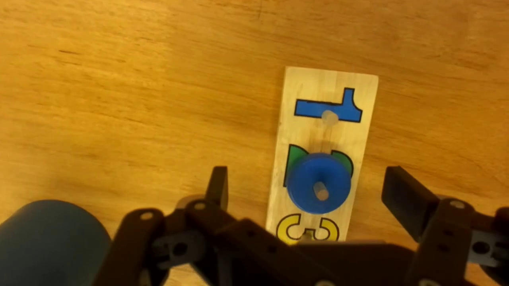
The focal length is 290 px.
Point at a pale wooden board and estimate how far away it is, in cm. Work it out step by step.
Pixel: (313, 84)
Edges: (310, 228), (332, 70)
Size in pixels = √((332 - 310)² + (228 - 70)²) = 160 px
Real size ≈ 10.2 cm
Depth = focal length · real size / size in pixels = 290 · 10.2 / 160 = 18.5 cm
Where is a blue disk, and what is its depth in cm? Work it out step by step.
Pixel: (319, 168)
Edges: (296, 162), (340, 205)
Size in pixels = √((340 - 296)² + (205 - 162)²) = 62 px
Real size ≈ 3.8 cm
Depth = focal length · real size / size in pixels = 290 · 3.8 / 62 = 17.8 cm
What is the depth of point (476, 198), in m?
0.193
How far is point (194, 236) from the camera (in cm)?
11.0
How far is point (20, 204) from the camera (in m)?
0.205
